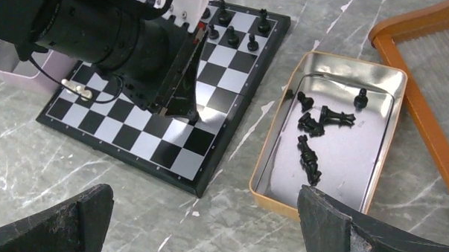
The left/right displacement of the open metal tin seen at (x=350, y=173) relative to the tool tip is 15.7 cm to the right.
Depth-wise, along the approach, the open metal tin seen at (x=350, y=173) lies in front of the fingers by 13.7 cm.
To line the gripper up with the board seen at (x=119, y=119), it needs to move 12.8 cm to the left.
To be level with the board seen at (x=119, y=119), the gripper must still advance 23.8 cm.
